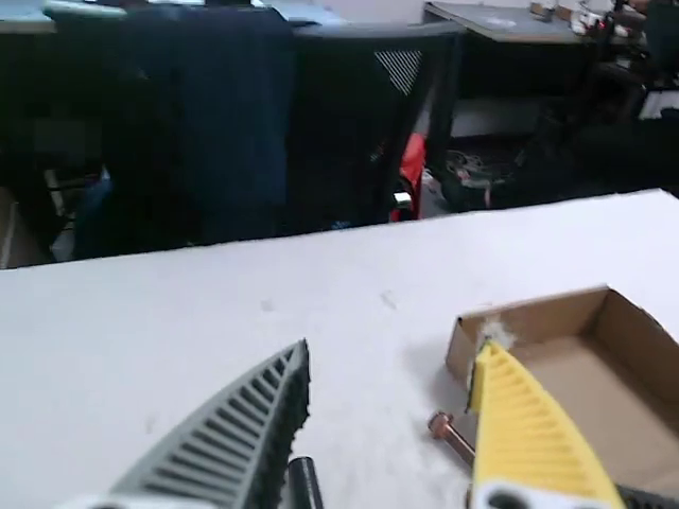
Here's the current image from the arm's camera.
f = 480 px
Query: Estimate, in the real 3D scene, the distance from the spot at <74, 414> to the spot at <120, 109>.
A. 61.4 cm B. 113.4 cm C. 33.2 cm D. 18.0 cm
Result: C. 33.2 cm
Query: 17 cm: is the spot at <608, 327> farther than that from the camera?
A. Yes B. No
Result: A. Yes
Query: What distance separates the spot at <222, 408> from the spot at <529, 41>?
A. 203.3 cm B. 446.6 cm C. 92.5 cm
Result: A. 203.3 cm
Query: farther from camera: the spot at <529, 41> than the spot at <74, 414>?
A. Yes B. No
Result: A. Yes
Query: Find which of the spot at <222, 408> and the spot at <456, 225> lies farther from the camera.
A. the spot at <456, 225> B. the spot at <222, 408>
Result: A. the spot at <456, 225>
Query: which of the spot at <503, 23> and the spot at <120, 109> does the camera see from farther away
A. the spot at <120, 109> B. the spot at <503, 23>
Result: B. the spot at <503, 23>
